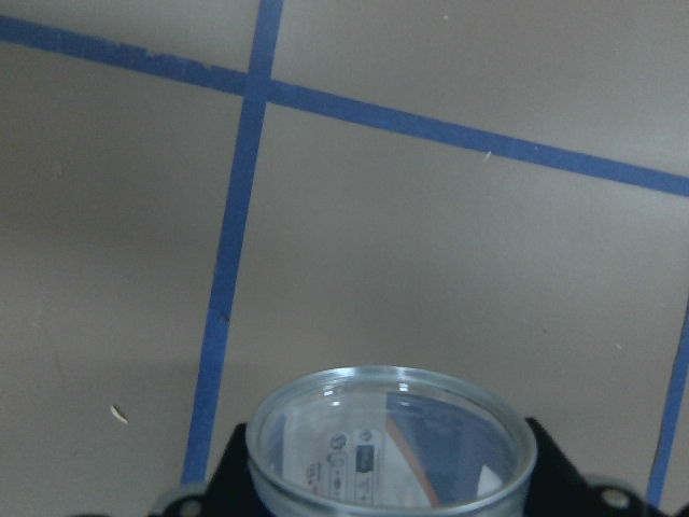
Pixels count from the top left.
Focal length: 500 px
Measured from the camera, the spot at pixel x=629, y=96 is 25 centimeters away.
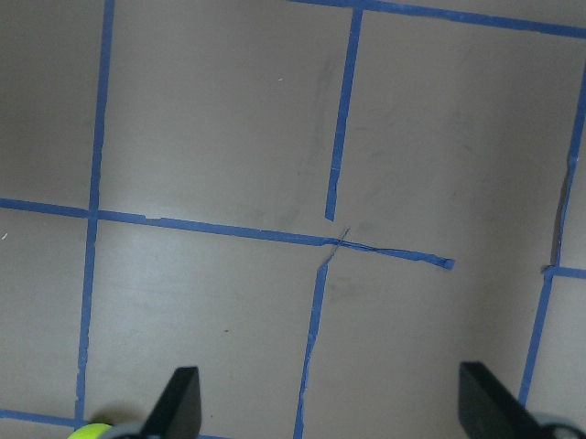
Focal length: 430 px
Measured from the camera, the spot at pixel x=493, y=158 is 43 centimeters away.
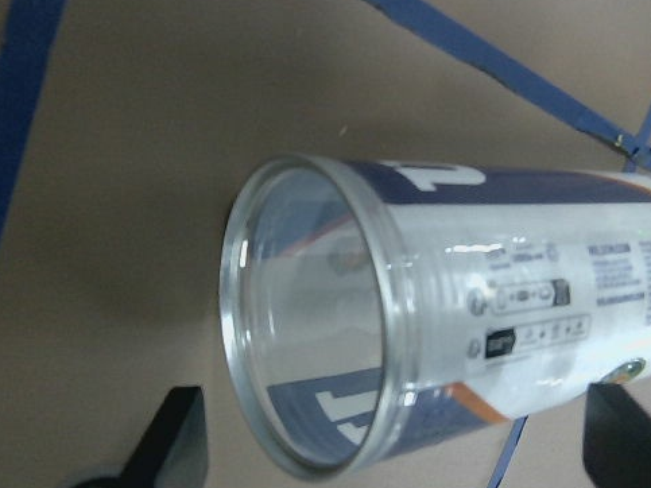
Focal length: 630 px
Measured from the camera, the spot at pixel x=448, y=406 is 15 centimeters away.
